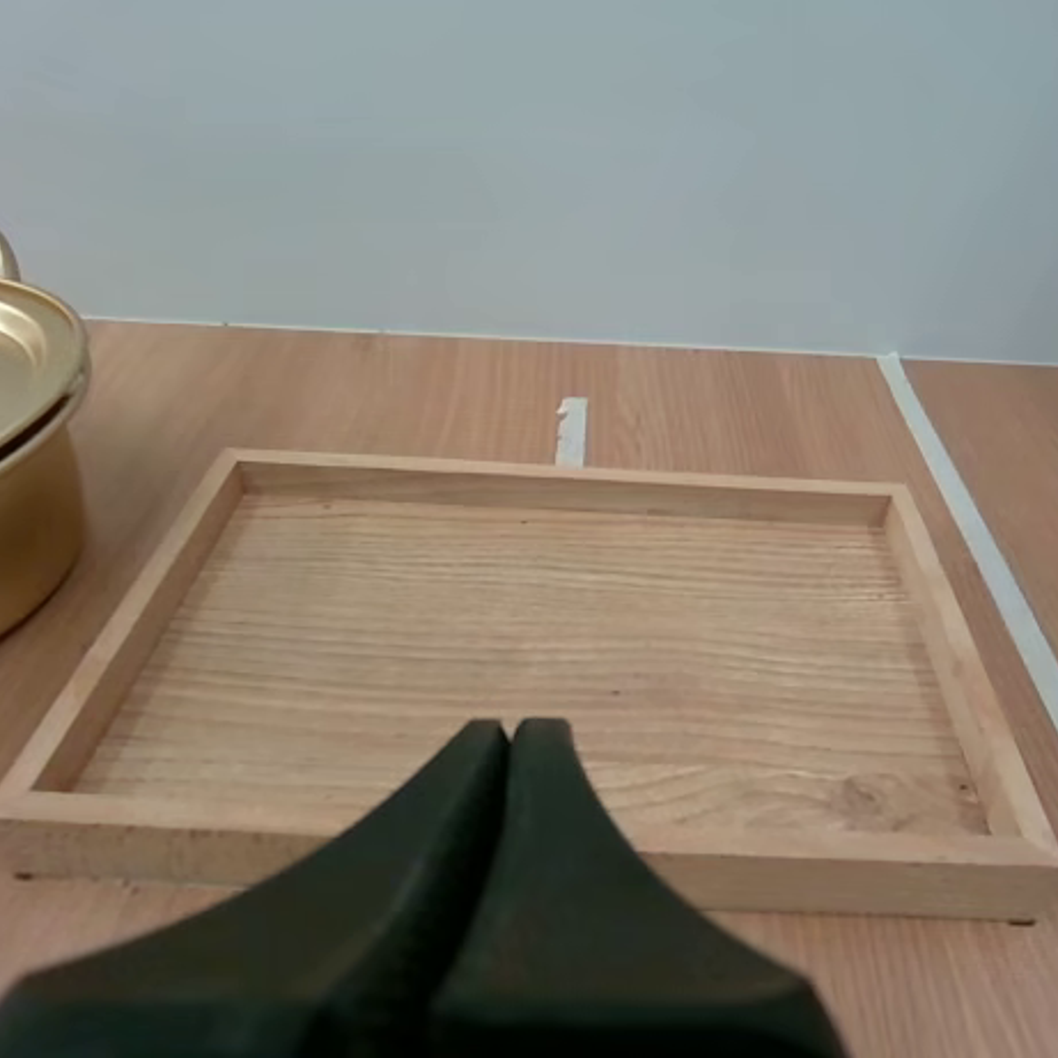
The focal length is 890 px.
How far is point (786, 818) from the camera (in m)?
0.238
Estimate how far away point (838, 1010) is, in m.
0.205
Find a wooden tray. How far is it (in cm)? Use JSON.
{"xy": [756, 655], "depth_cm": 28.5}
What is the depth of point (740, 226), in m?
0.429
